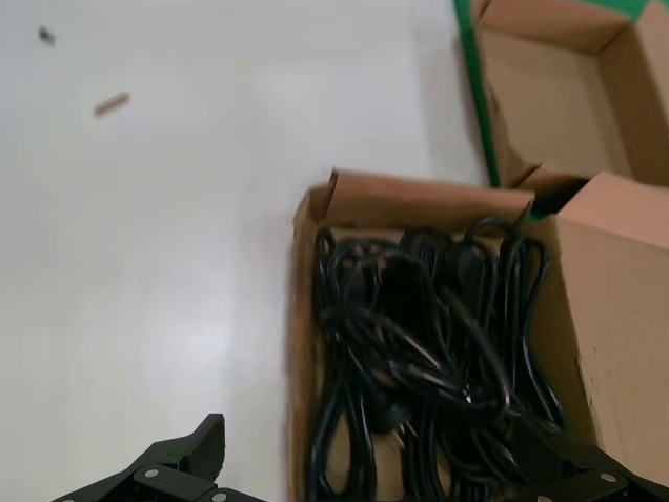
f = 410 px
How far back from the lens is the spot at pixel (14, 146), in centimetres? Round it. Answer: 33
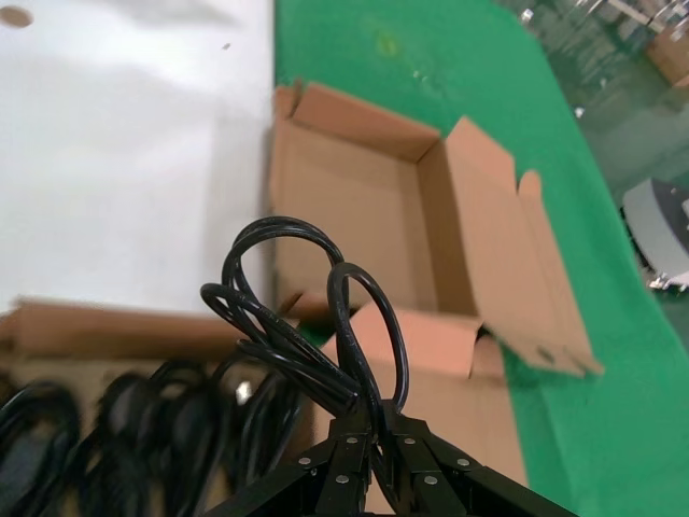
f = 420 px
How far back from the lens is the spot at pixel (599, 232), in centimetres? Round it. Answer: 66
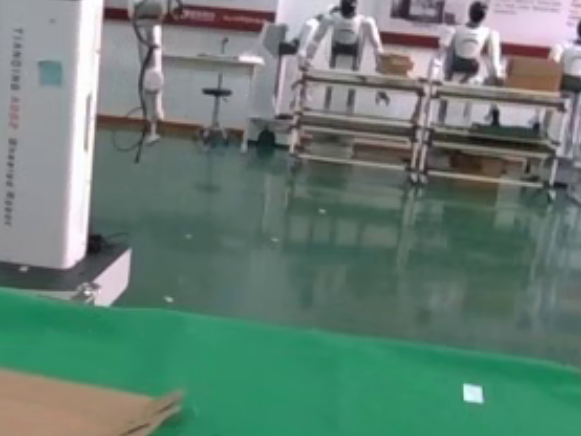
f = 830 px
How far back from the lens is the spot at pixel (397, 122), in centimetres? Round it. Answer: 631
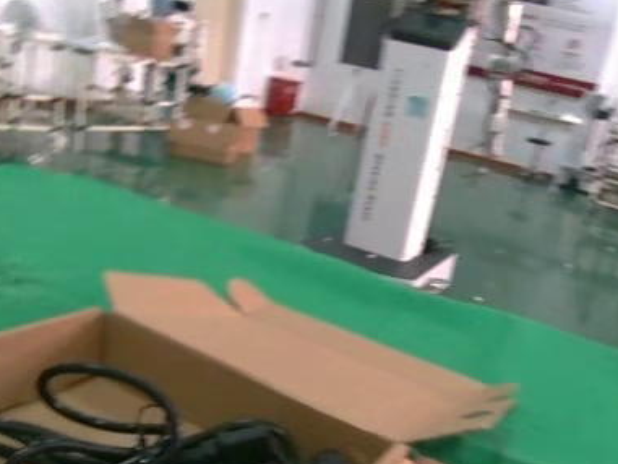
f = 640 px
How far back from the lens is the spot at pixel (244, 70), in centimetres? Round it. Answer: 677
